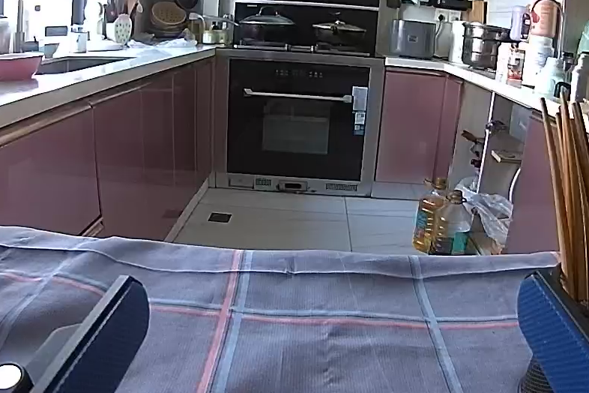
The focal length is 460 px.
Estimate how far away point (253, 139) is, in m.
2.528
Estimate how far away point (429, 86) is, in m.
2.447
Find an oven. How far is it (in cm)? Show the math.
Pixel: (300, 127)
Endpoints: (227, 117), (377, 126)
Size in the image = sqrt((377 - 227)^2 + (126 - 117)^2) = 150 px
Physical size: about 82.4 cm
Distance = focal length * physical size / size in the image = 460 * 82.4 / 150 = 252.7 cm
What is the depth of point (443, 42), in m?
2.869
